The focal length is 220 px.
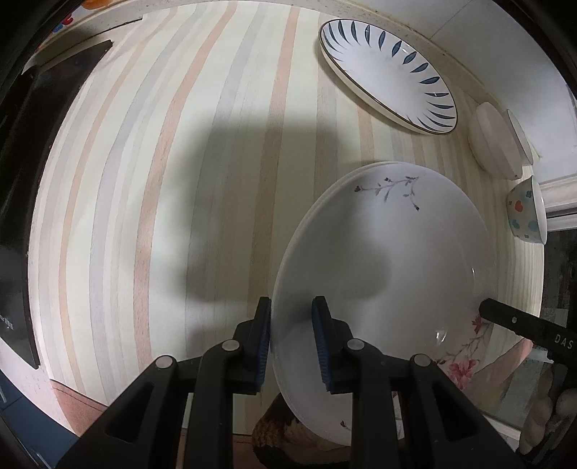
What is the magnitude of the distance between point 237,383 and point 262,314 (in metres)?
0.038

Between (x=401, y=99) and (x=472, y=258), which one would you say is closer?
(x=472, y=258)

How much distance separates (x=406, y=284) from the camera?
0.510 ft

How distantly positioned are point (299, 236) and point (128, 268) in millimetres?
135

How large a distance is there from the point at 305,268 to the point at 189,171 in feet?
0.386

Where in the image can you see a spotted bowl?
(528,213)

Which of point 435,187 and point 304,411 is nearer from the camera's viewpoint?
point 304,411

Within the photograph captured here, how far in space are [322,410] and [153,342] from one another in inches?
5.33

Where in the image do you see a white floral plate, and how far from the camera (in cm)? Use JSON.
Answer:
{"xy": [390, 260], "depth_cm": 15.2}

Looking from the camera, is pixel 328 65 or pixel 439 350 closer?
pixel 439 350

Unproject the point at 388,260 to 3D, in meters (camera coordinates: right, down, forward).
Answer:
(0.072, 0.011, 0.152)

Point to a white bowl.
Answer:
(496, 141)

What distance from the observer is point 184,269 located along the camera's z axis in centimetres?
15.1

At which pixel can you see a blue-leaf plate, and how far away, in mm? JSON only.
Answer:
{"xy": [388, 76], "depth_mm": 208}

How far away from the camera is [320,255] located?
5.11 inches

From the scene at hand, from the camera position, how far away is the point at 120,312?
5.33 inches

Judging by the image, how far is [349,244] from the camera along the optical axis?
0.140 metres

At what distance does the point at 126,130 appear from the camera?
0.467 feet

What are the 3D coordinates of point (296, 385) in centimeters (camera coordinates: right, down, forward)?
(0.3, 8.2, 11.1)

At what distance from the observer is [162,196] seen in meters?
0.150

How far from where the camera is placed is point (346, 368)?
69 mm
